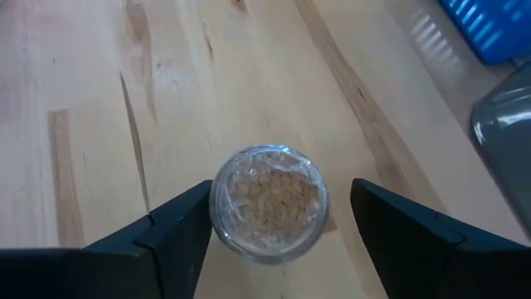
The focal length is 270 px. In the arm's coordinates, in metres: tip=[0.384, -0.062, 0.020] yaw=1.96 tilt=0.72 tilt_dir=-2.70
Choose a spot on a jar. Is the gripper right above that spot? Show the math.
Jar: at (269, 203)
Where the gripper would land: (289, 193)
Offset right in the image: about -0.007 m
Offset up in the image: about -0.008 m
Image right, in the arm's axes = (cos(yaw), sin(yaw)) = (cos(1.96), sin(1.96)) = (-0.379, 0.925)
Image up, in the arm's axes = (-sin(yaw), cos(yaw)) = (-0.925, -0.379)
Move = offset right * image right + offset up * image up = -0.007 * (-0.379, 0.925) + (-0.008) * (-0.925, -0.379) = (0.010, -0.003) m
Target = tip + move = (0.384, -0.062) + (0.010, -0.003) = (0.394, -0.065) m
Length of the move = sqrt(0.010^2 + (-0.003)^2) = 0.010 m
Lined up (within 0.02 m)? 0.010 < 0.02, so yes
